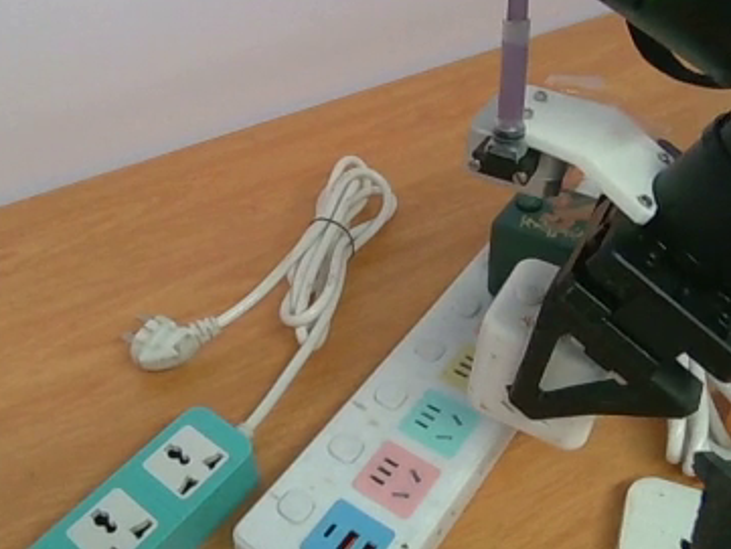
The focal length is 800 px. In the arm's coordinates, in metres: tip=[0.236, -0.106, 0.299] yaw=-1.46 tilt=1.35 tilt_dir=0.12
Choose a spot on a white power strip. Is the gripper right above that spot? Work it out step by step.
White power strip: at (347, 527)
Spot straight below the gripper: below the picture
Offset right in the picture ≈ 0.001 m
Offset up in the picture ≈ 0.153 m
Picture right, in the arm's axes = (cos(yaw), sin(yaw)) = (cos(-1.46), sin(-1.46)) = (0.111, -0.994)
Picture up, in the arm's axes = (-sin(yaw), cos(yaw)) = (0.994, 0.111)
Move = offset right × picture right + offset up × picture up = 0.001 × (0.111, -0.994) + 0.153 × (0.994, 0.111) = (0.152, 0.016) m
Target = tip + move = (0.236, -0.106) + (0.152, 0.016) = (0.388, -0.090) m
Length of the move = √(0.152² + 0.016²) = 0.153 m
Lined up (within 0.02 m)? 0.153 ≥ 0.02, so no
